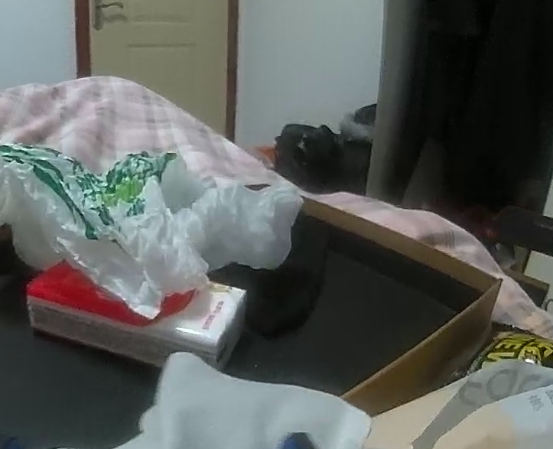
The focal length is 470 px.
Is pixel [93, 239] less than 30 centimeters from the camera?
Yes
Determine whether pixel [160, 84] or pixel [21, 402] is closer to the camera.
Pixel [21, 402]
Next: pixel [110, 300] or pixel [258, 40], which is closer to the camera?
Pixel [110, 300]
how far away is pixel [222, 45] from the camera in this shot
Around 246.2 centimeters
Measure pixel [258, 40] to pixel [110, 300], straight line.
Around 241.1 centimeters
